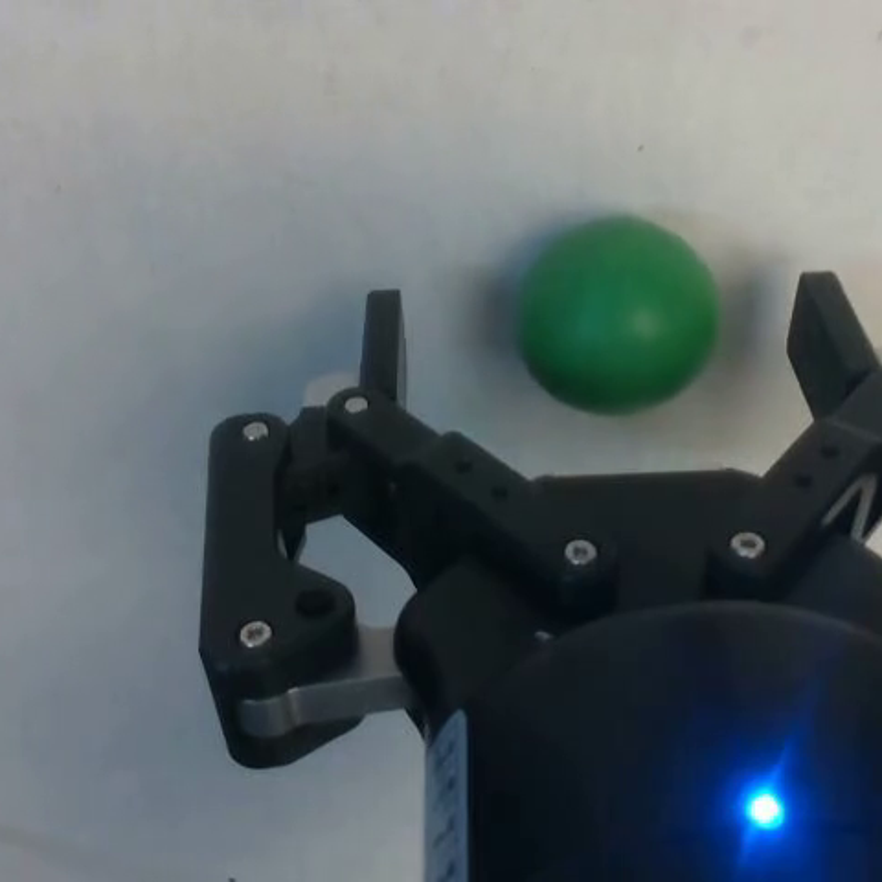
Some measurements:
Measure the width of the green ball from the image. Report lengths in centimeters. 4.3 cm
